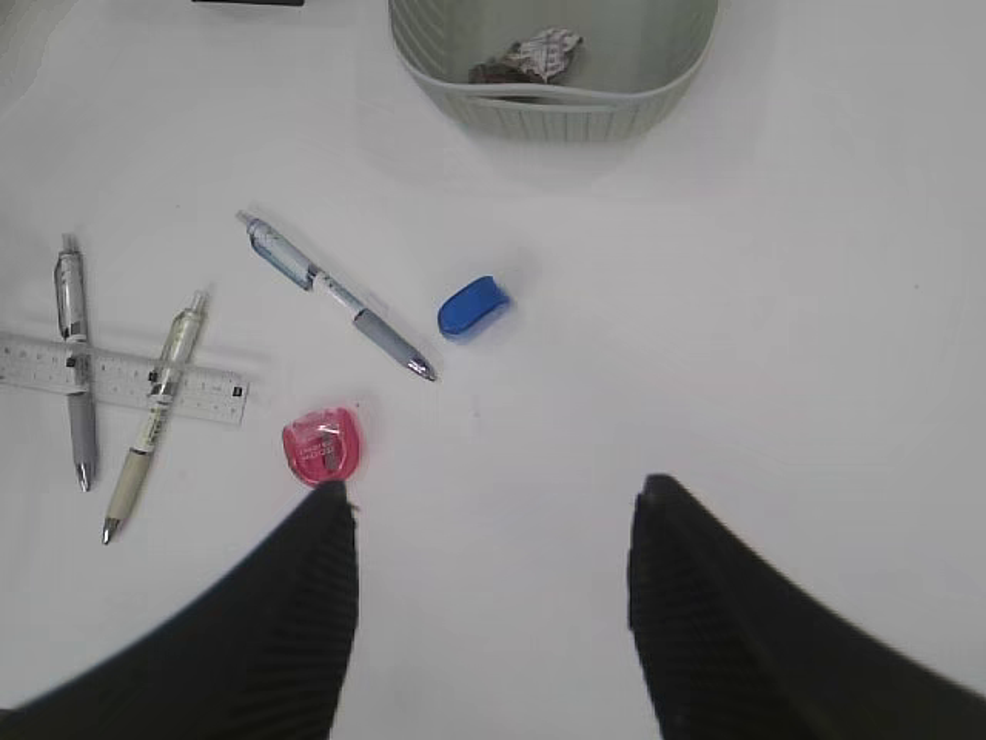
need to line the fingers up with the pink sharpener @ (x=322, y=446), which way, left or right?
left
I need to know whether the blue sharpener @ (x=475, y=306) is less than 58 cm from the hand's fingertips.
Yep.
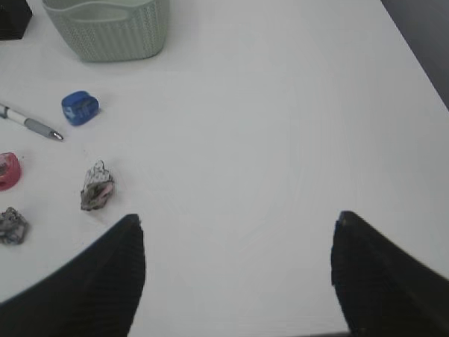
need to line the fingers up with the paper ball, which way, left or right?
left
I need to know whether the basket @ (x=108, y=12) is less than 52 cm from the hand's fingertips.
Yep.
